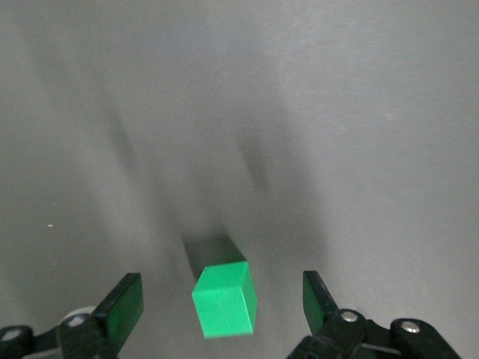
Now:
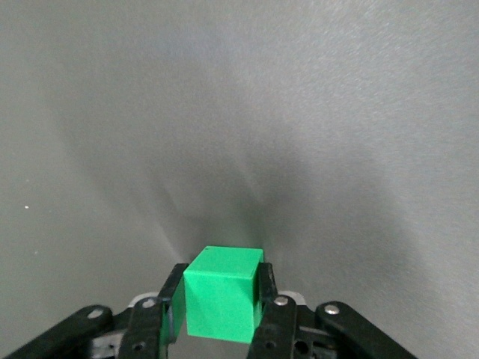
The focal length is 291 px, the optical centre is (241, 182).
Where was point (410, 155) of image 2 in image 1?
[369, 236]
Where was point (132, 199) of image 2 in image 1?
[158, 235]
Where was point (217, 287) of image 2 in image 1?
[231, 315]
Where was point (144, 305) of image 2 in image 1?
on the gripper
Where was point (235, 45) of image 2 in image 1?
[261, 139]
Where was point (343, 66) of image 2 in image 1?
[336, 170]
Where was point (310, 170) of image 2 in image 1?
[301, 235]
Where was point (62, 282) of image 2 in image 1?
[83, 291]
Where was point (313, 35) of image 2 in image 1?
[319, 145]
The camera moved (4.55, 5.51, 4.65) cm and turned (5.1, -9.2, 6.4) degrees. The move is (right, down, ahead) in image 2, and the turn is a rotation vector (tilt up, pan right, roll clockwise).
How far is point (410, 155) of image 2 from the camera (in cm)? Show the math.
Match in image 1: (369, 236)
Lens distortion: small
Corrected for the turn = (369, 236) rotated by (-5.1, 9.2, -6.4) degrees = (440, 250)
Parallax in y = 250 − 155 = 95 px
Pixels from centre = 250 − 182 = 68 px
Depth = (focal length × move down − pixels from centre × move ahead) ÷ parallax = (291 × 5.51 − 68 × 4.65) ÷ 95 = (1603.41 − 316.2) ÷ 95 = 1287.21 ÷ 95 = 13.5 cm
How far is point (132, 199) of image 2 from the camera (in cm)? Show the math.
Match in image 1: (158, 235)
Lens distortion: small
Corrected for the turn = (158, 235) rotated by (-5.1, 9.2, -6.4) degrees = (213, 267)
Parallax in x = 213 − 132 = 81 px
Pixels from centre = 213 − 241 = -28 px
Depth = (focal length × move right − pixels from centre × move ahead) ÷ parallax = (291 × 4.55 − (-28) × 4.65) ÷ 81 = (1324.05 − (-130.2)) ÷ 81 = 1454.25 ÷ 81 = 18.0 cm
